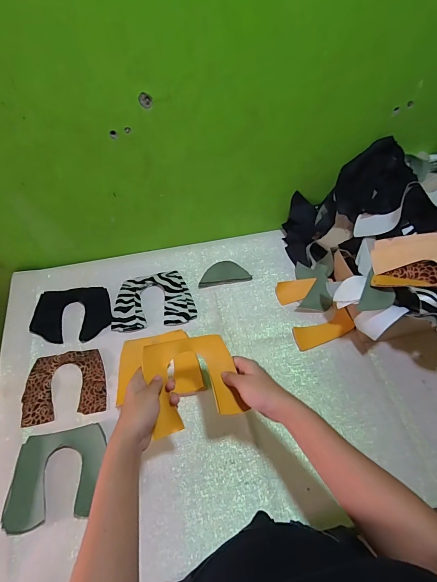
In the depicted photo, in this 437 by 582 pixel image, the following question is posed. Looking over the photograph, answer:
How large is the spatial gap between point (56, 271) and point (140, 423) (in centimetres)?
48.7

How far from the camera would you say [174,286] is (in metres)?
0.73

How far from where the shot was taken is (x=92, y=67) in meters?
0.49

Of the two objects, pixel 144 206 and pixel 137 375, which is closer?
pixel 137 375

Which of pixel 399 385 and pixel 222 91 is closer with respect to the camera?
pixel 222 91

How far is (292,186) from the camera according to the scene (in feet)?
2.41

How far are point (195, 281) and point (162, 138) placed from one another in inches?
11.51

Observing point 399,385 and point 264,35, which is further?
point 399,385

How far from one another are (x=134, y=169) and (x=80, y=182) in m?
0.10

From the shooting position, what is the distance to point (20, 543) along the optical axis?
0.49 m

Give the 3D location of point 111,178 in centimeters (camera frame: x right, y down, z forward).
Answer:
(-19.7, -20.8, 62.6)

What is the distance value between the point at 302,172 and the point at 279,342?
0.35 m

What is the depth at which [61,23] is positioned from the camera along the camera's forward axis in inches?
17.37

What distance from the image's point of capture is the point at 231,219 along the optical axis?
0.79 metres

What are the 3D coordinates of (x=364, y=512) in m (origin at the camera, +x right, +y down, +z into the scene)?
(0.150, 0.228, 0.349)

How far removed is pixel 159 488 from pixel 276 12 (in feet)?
2.35

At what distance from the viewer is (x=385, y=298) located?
56.6 centimetres

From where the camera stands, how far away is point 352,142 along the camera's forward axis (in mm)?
659

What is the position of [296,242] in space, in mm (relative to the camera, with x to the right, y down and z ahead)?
(177, -110, 773)

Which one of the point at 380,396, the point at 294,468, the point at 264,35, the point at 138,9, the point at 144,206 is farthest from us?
the point at 144,206

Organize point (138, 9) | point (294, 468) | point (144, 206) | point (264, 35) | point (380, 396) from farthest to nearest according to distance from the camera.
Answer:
point (144, 206) → point (380, 396) → point (294, 468) → point (264, 35) → point (138, 9)

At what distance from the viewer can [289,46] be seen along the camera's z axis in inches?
19.81

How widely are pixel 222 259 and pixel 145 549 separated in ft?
1.81
